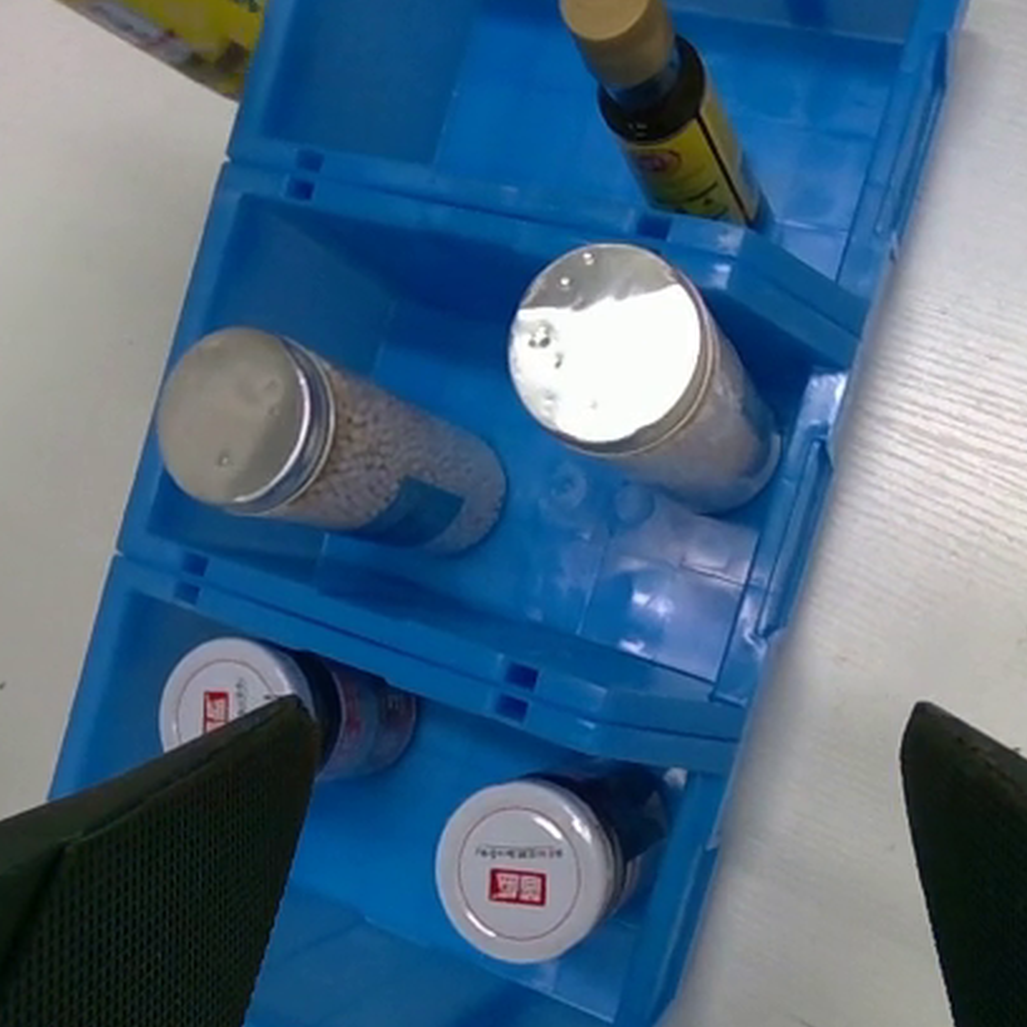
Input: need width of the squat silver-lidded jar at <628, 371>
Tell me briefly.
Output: The squat silver-lidded jar at <628, 371>: about 5.2 centimetres.
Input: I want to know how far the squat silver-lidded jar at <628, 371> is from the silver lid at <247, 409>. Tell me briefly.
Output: Best guess: 12.3 centimetres.
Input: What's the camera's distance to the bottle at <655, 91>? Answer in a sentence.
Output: The camera is 30.8 centimetres from the bottle at <655, 91>.
